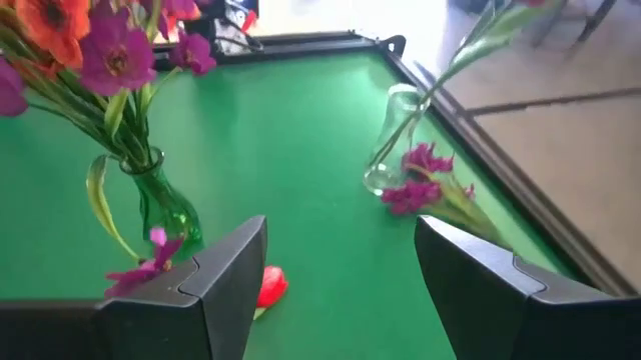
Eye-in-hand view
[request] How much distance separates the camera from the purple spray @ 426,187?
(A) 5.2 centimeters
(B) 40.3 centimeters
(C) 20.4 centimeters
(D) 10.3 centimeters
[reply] B
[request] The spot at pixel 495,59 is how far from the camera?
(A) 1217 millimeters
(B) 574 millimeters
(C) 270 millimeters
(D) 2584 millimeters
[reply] D
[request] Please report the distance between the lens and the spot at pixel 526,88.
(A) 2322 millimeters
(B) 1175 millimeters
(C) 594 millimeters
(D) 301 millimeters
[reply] A
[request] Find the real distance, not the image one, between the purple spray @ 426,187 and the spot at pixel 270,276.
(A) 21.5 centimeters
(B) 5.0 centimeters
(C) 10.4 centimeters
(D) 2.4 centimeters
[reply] A
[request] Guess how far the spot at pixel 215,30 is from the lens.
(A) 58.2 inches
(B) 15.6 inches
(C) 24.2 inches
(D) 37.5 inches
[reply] C
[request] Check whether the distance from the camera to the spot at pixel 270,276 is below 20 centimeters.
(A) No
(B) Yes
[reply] A
